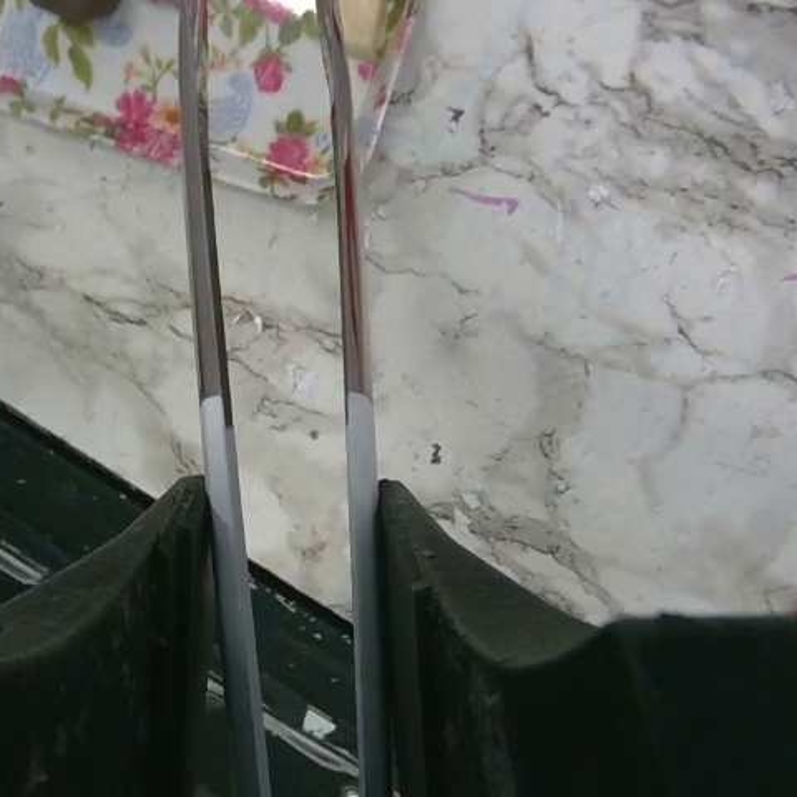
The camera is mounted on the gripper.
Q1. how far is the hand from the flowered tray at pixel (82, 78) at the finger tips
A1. 220 millimeters

